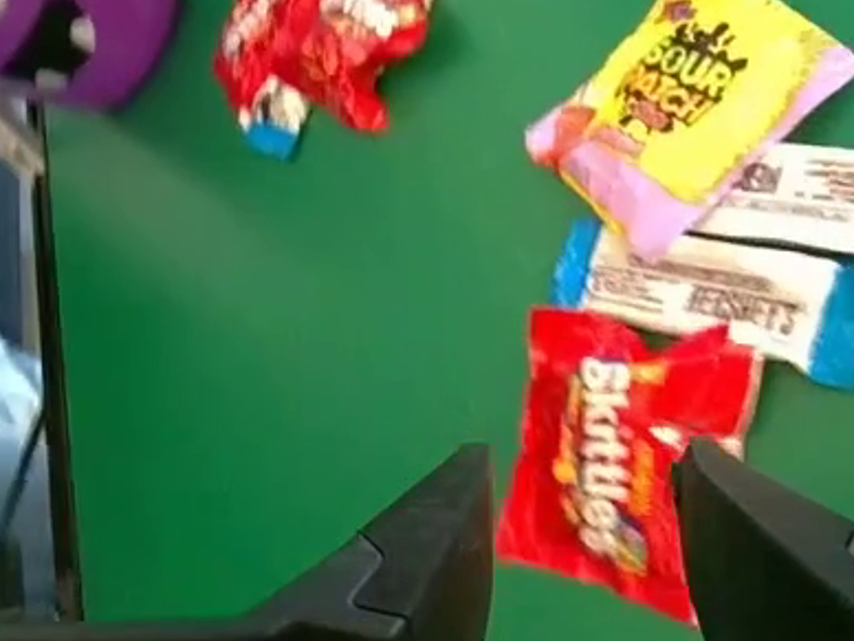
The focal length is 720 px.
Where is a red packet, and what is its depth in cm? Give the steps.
Location: (606, 465)
Edge pixels: (609, 590), (645, 341)
Apparent span = √((645 − 609)² + (590 − 341)²) = 252 px
True span ≈ 7.3 cm
Distance = focal length × true span ÷ apparent span = 720 × 7.3 ÷ 252 = 20.9 cm
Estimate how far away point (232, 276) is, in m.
0.334
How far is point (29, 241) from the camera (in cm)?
45.7
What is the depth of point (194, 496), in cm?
31.7
